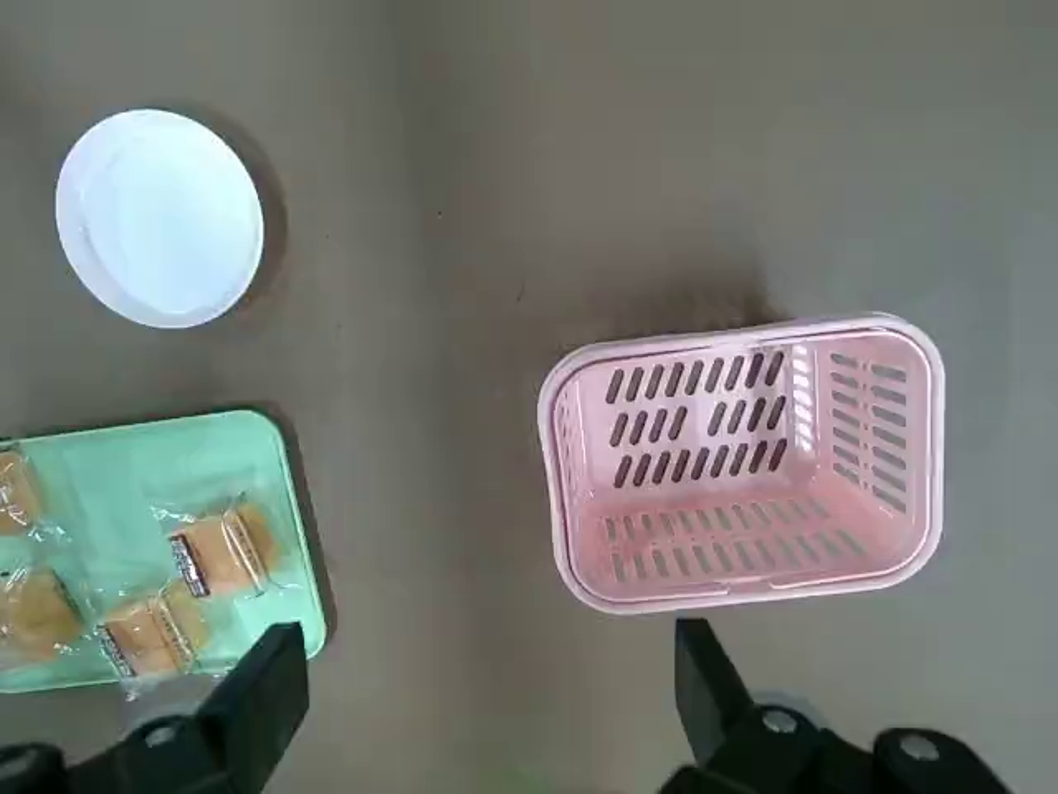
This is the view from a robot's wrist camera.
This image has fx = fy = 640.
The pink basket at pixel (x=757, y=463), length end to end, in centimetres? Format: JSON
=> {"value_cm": 27.4}
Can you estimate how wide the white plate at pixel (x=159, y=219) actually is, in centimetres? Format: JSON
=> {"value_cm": 18.6}
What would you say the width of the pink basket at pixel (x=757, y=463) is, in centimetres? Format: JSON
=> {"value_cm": 19.5}
